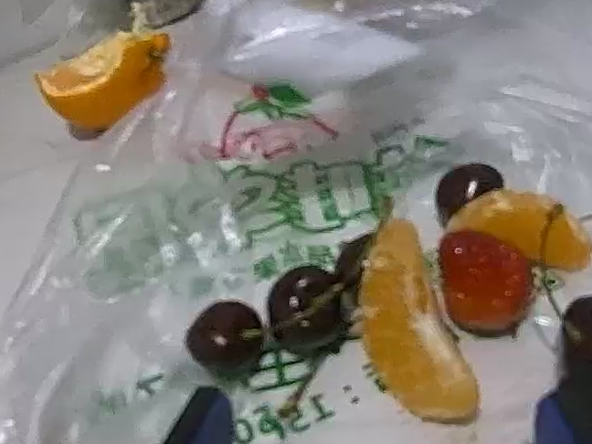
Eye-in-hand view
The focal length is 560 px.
Input: If a banner gradually covered the image from the bottom up, which of the orange segment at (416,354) or the strawberry at (486,276) would be hidden first?
Output: the orange segment
Input: With a gradient filter shading the upper part of the frame, which of the strawberry at (486,276) or the orange segment receives heavier shading?
Output: the strawberry
Input: Which side should I shove the orange segment from, right or left, so it slides out of the frame across the more distant side edge?
Output: right
